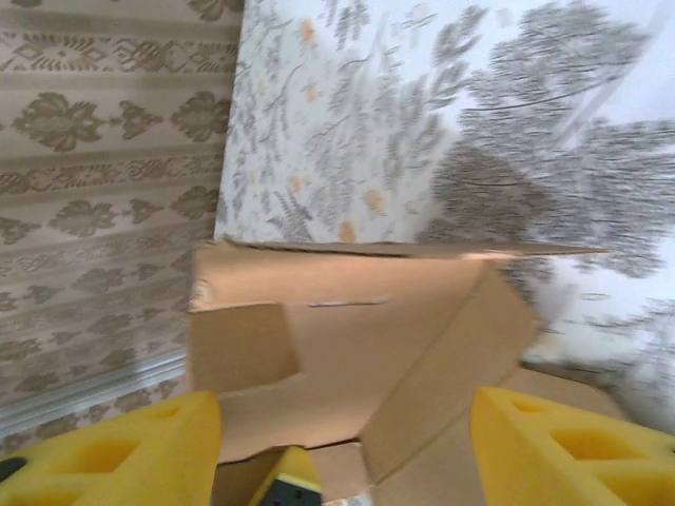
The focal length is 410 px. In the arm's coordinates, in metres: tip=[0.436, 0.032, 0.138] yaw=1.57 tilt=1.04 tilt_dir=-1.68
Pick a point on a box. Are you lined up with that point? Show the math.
Box: pixel (364, 374)
Where the gripper would land if it went straight down: (621, 287)
Offset right in the picture ~ -0.104 m
Offset up in the picture ~ -0.085 m
Picture right, in the arm's axes = (cos(yaw), sin(yaw)) = (cos(1.57), sin(1.57)) = (0.001, 1.000)
Picture up, in the arm's axes = (-sin(yaw), cos(yaw)) = (-1.000, 0.001)
Move = offset right * picture right + offset up * picture up = -0.104 * (0.001, 1.000) + (-0.085) * (-1.000, 0.001) = (0.085, -0.104) m
New position = tip + move = (0.436, 0.032) + (0.085, -0.104) = (0.521, -0.072) m
Distance to move = sqrt(0.085**2 + (-0.104)**2) = 0.134 m
Lined up (within 0.02 m)? 0.134 >= 0.02, so no
